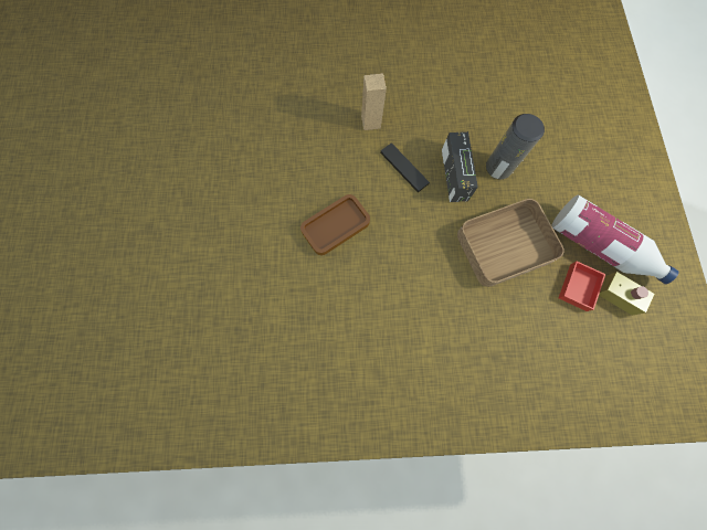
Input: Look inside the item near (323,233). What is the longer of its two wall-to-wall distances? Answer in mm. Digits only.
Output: 105
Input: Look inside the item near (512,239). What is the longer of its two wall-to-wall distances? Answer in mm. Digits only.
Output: 149
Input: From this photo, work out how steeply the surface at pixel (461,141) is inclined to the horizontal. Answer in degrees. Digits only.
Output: 0
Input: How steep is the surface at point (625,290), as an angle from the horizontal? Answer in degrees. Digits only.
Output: 3
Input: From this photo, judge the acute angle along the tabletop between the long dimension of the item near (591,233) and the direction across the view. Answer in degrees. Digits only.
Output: 36
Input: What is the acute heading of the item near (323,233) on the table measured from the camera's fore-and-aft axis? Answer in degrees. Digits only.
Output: 51
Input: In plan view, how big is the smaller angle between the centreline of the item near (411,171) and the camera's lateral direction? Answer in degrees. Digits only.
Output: 51
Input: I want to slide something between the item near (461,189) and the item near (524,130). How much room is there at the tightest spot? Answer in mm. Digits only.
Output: 44
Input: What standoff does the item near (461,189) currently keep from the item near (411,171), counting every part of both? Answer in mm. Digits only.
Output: 35
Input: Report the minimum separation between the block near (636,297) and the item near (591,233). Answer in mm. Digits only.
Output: 10
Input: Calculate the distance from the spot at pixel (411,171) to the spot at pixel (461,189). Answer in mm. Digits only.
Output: 108
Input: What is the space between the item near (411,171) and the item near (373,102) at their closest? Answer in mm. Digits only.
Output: 42
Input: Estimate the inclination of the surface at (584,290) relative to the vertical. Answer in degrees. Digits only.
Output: 90
